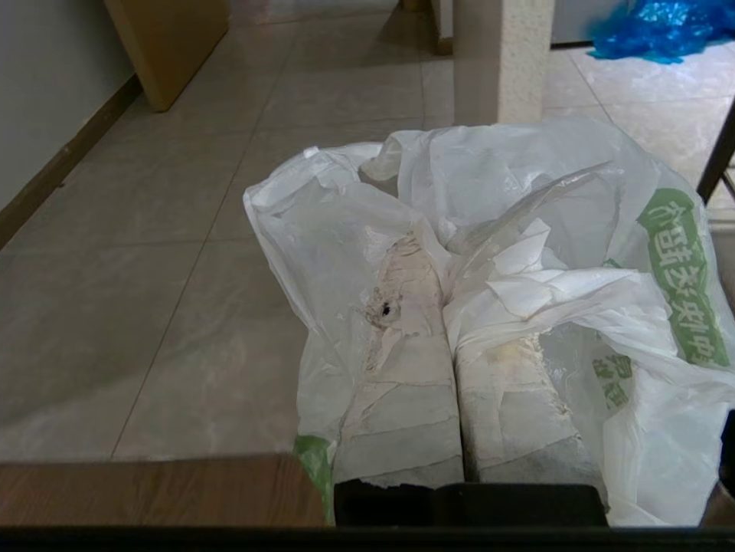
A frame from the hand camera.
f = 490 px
the surface at [142, 221] distance to camera: 1.45 m
front-most of the surface at [571, 24], the surface at [187, 245]: the surface at [187, 245]
closer to camera (the surface at [90, 191] vs the surface at [249, 397]): the surface at [249, 397]
viewer distance to the surface at [579, 96]: 1.70 m
range to the surface at [129, 34]: 1.79 m
